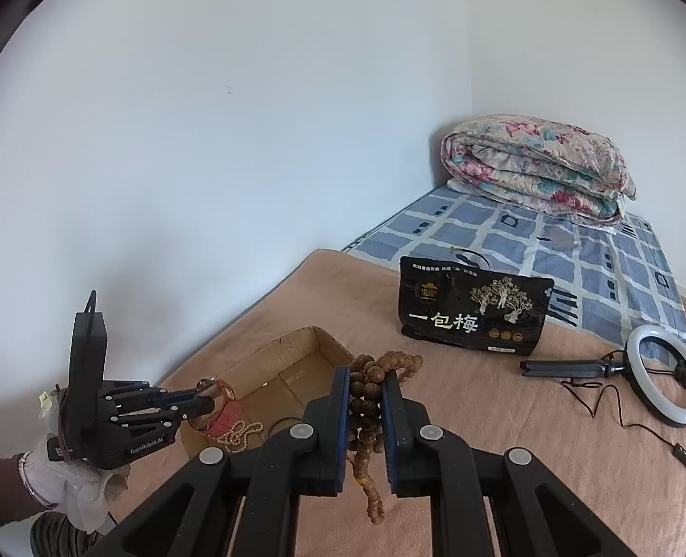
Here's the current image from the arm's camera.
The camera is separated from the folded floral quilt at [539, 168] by 78.8 cm.
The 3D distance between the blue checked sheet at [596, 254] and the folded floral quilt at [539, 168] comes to 35.4 cm.
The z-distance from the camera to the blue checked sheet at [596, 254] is 62.6 cm.
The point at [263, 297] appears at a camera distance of 63.7 cm.
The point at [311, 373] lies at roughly 44.0 cm from the camera.
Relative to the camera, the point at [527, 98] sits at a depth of 98.1 cm.
